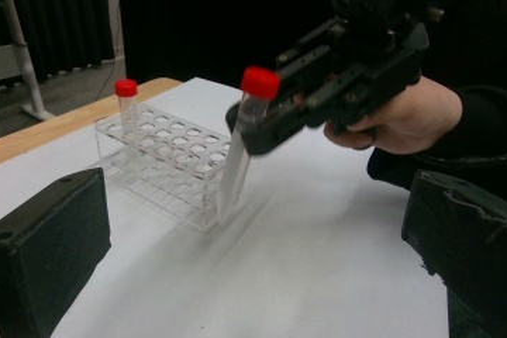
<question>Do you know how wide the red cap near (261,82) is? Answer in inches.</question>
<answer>0.8 inches.</answer>
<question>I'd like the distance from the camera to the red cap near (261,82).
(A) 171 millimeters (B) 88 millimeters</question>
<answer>A</answer>
